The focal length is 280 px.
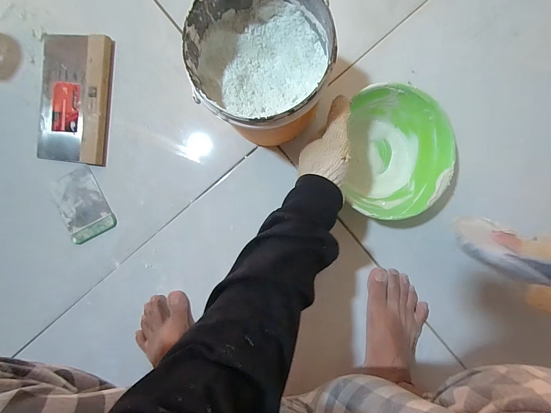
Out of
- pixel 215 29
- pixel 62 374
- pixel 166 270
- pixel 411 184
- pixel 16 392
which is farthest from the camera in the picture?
pixel 166 270

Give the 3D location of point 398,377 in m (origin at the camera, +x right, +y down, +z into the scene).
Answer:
(0.160, 0.223, 0.372)

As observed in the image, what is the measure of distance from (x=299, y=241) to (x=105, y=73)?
1.333ft

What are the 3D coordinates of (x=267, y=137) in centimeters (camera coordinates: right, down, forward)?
(-1.2, -10.4, 43.2)

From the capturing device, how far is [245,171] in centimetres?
45.0

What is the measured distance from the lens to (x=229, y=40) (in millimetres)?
338

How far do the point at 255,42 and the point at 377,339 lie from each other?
1.381 ft

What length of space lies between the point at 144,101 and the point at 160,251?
244mm

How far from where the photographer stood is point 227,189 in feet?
1.480

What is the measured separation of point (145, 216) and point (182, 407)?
33.0cm

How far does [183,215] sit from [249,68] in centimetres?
24.5

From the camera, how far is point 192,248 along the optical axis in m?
0.465

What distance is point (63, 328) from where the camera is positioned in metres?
0.482

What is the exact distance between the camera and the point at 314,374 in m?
0.469

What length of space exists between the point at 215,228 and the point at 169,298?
0.133 metres

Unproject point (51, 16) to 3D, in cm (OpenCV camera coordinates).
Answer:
(-35.4, -30.0, 44.9)

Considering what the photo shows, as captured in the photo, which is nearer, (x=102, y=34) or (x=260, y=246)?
(x=260, y=246)

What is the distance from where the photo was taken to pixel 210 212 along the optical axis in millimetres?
458

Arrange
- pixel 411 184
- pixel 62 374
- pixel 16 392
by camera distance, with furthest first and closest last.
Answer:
pixel 411 184, pixel 62 374, pixel 16 392

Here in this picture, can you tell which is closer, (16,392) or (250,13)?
(16,392)

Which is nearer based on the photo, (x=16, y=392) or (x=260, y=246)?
(x=16, y=392)

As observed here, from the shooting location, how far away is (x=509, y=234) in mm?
344

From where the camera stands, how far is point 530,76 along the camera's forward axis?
0.429 metres
